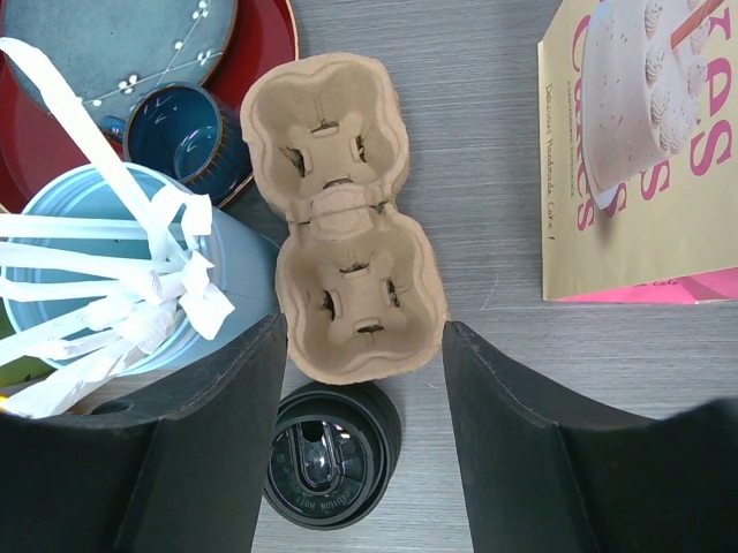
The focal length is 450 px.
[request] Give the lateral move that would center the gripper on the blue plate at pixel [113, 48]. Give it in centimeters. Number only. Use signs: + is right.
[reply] -22.4
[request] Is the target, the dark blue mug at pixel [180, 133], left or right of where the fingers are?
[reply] left
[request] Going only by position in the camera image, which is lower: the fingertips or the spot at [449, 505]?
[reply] the spot at [449, 505]
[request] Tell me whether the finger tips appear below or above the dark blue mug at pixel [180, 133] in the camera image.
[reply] below
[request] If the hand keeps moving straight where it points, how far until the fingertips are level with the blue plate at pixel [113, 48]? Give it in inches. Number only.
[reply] 12.6
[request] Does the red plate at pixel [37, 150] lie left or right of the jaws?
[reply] left
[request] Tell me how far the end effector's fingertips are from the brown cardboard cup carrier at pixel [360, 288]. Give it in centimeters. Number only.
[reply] 17.3
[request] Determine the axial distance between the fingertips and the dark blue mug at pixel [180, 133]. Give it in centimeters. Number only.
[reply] 23.5
